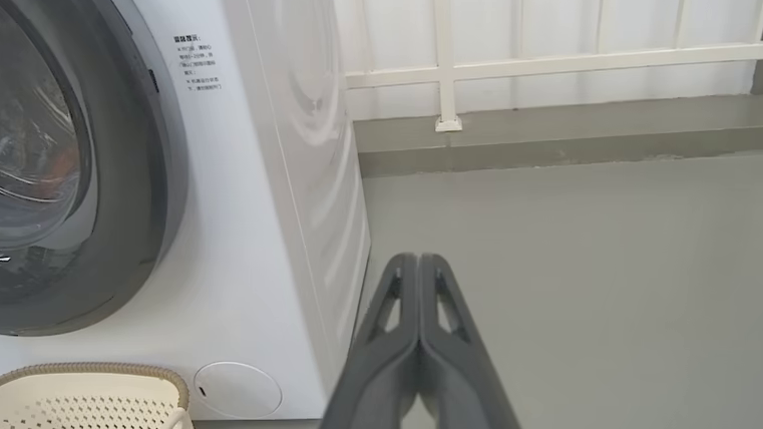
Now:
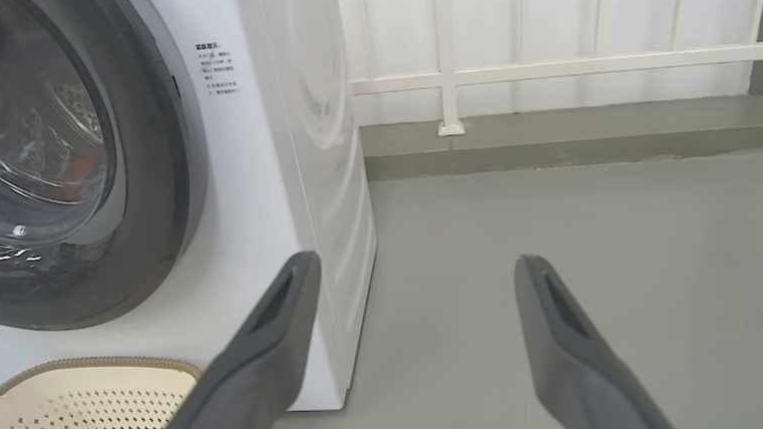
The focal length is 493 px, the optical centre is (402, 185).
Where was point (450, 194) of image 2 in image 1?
[446, 193]
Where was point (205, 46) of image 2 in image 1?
[184, 39]
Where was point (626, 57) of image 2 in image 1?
[628, 54]
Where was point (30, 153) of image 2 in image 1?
[7, 148]
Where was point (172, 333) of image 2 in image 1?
[153, 338]
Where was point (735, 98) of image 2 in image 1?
[737, 97]
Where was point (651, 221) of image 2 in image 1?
[651, 223]
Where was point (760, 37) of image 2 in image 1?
out of view
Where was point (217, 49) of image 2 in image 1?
[197, 42]
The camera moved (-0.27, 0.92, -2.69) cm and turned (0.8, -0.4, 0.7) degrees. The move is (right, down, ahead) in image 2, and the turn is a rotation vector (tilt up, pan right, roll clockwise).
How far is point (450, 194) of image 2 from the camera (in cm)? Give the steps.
Same point in image 1: (446, 193)
Lens distortion: small
Without the rotation = (446, 193) rotated by (-0.8, 0.4, -0.7) degrees = (450, 199)
Parallax in y = 199 - 194 = 5 px, too small to triangulate
Depth ~ 114.0 cm
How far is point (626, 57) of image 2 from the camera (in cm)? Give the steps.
Same point in image 1: (628, 54)
Lens distortion: small
Without the rotation = (628, 54) rotated by (-0.8, 0.4, -0.7) degrees = (630, 58)
Parallax in x = 630 - 626 = 4 px, too small to triangulate
Depth ~ 115.1 cm
